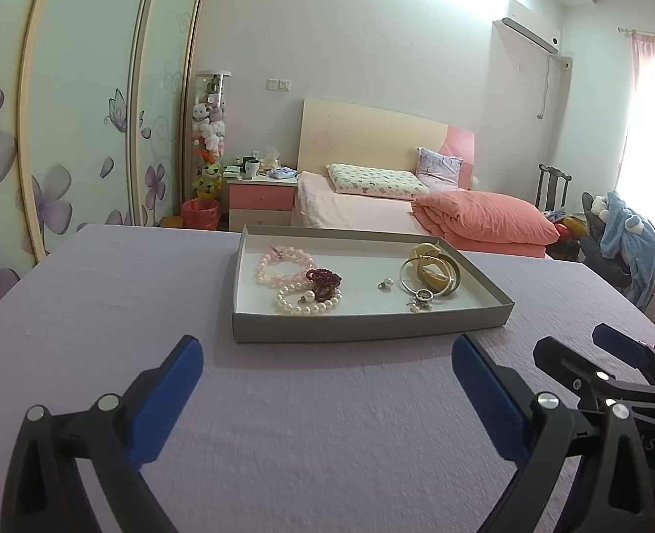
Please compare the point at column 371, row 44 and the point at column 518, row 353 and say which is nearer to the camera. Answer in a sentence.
The point at column 518, row 353 is closer to the camera.
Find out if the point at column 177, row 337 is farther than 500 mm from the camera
no
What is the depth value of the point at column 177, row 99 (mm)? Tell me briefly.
1657 mm.
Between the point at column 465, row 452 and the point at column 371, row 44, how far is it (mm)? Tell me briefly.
Roughly 2442 mm.
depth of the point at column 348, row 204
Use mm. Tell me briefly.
Close to 1686 mm.
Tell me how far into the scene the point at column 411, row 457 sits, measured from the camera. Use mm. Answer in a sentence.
The point at column 411, row 457 sits about 185 mm away.
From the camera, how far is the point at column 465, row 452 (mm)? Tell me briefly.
186 mm from the camera.
